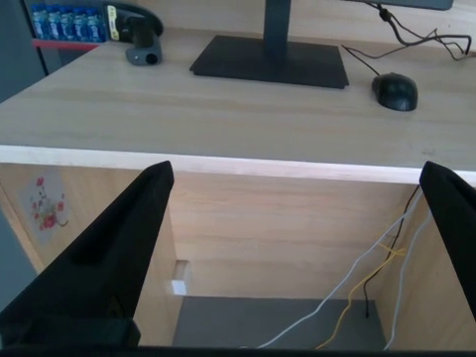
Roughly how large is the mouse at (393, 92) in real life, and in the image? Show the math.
Physical span ≈ 5.3 cm
Edges: (374, 92), (416, 92)
Apparent span = 416 - 374 = 42 px
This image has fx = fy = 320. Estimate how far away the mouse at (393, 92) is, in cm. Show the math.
Depth = focal length × physical span / apparent span = 320 × 5.3 / 42 = 40.4 cm
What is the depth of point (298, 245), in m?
1.03
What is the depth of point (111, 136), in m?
0.28
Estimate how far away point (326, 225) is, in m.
0.98
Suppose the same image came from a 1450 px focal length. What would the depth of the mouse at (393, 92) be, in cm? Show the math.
Depth = focal length × physical span / apparent span = 1450 × 5.3 / 42 = 183.0 cm
